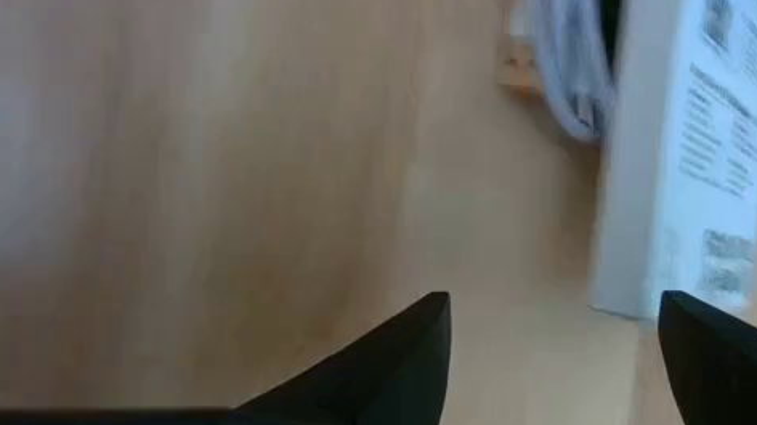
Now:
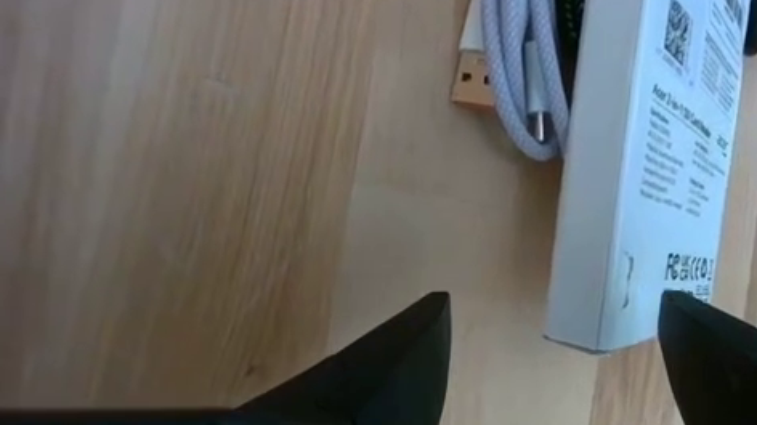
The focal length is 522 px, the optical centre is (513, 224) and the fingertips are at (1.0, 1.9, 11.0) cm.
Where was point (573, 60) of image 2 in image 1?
[615, 44]
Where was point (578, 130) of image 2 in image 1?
[620, 111]
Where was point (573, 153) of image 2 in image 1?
[615, 133]
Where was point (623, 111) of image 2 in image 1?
[663, 92]
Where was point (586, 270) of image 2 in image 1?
[629, 243]
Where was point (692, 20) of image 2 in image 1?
[731, 3]
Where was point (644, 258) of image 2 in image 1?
[684, 234]
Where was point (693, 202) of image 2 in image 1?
[732, 182]
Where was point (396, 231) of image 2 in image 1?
[447, 212]
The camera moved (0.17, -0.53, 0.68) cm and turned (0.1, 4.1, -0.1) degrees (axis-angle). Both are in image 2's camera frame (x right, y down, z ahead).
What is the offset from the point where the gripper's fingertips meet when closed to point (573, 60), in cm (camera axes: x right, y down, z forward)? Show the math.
Match in image 1: (615, 44)
Lens distortion: small
Without the rotation = (615, 44) rotated by (-0.1, -4.1, 0.1) degrees = (577, 47)
Shift in y = 47 − 60 = -13 px
Pixels from centre = 47 − 224 = -177 px
Depth = (focal length × move down − pixels from centre × move ahead) / shift = (522 × (-0.53) − (-177) × 0.68) / (-13) = (-276.66 − (-120.36)) / (-13) = -156.3 / (-13) = 12.0 cm
Right of the camera = (x − centre x) × depth / focal length = (573 − 513) × 12.0 / 522 = 1.4 cm
Down from the camera = (y − centre y) × depth / focal length = (60 − 224) × 12.0 / 522 = -3.8 cm
From the fingertips = (right, down, depth) − fingertips = (1.4, -3.8, 12.0) − (1.0, 1.9, 11.0) = (0.4, -5.7, 1.0) cm
Is that point where the fingertips would close? no
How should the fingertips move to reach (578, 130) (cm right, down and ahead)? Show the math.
Match in image 1: (620, 111)
Lens distortion: small
Without the rotation = (620, 111) rotated by (-0.1, -4.1, 0.1) degrees = (582, 113)
Shift in y = 113 − 130 = -17 px
Pixels from centre = 113 − 224 = -111 px
Depth = (focal length × move down − pixels from centre × move ahead) / shift = (522 × (-0.53) − (-111) × 0.68) / (-17) = (-276.66 − (-75.48)) / (-17) = -201.18 / (-17) = 11.8 cm
Right of the camera = (x − centre x) × depth / focal length = (578 − 513) × 11.8 / 522 = 1.5 cm
Down from the camera = (y − centre y) × depth / focal length = (130 − 224) × 11.8 / 522 = -2.1 cm
From the fingertips = (right, down, depth) − fingertips = (1.5, -2.1, 11.8) − (1.0, 1.9, 11.0) = (0.5, -4.0, 0.8) cm
Is that point where the fingertips would close? no
